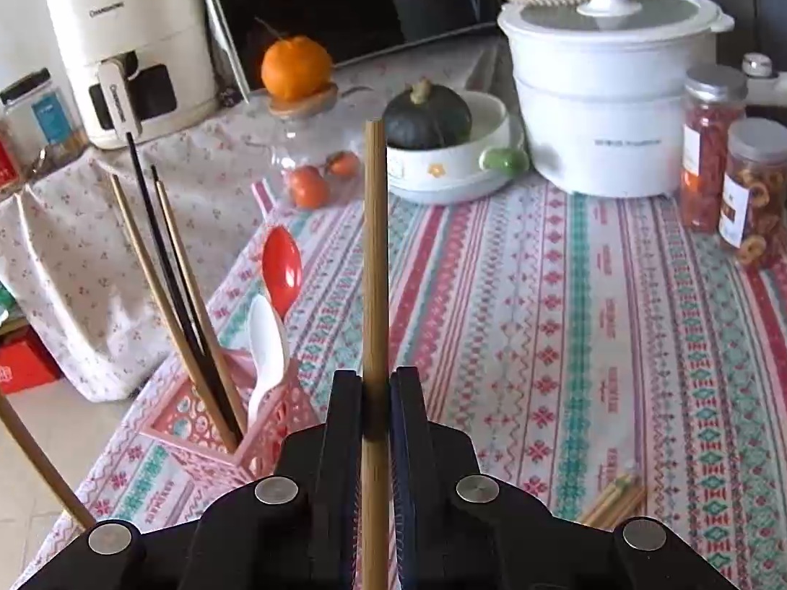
Question: Is the dark squash at (x=427, y=116) too wide to fit in the gripper, which opens to 4 cm?
a: No
b: Yes
Answer: b

Question: Judging by depth from the camera, is the white pot at (x=599, y=71) farther or closer than the pink basket at (x=202, y=458)?
a: closer
b: farther
Answer: b

Question: Horizontally, relative to the white spoon at (x=266, y=331), is the white pot at (x=599, y=71) left or right in the picture?
a: right
b: left
Answer: a

Question: is the white pot at (x=599, y=71) farther from the camera than the white spoon at (x=266, y=331) or closer? choose one please
a: closer
b: farther
Answer: b

Question: Seen in the photo, is the white spoon at (x=266, y=331) positioned left or right of the dark squash at (x=427, y=116)?
a: left
b: right
Answer: a

